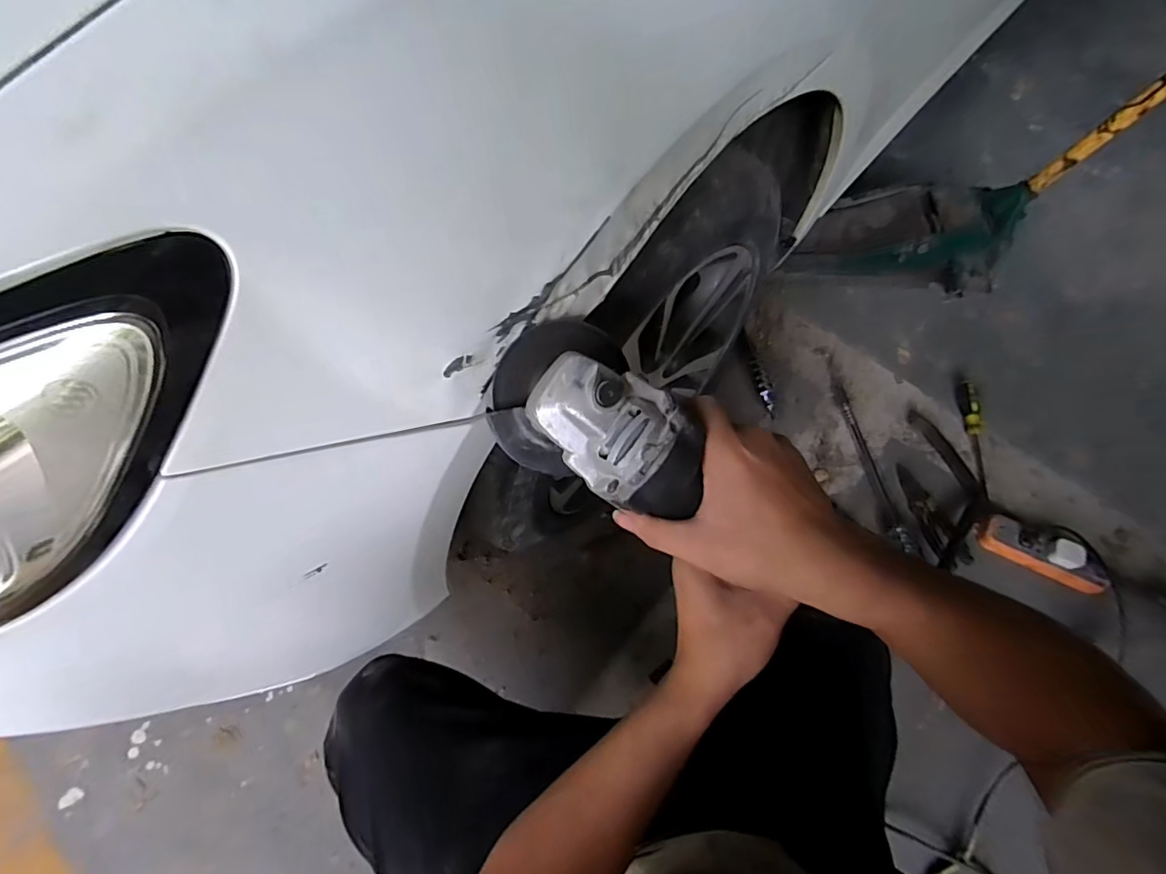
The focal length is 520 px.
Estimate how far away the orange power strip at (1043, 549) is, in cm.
91.9
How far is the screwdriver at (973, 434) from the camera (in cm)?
110.1
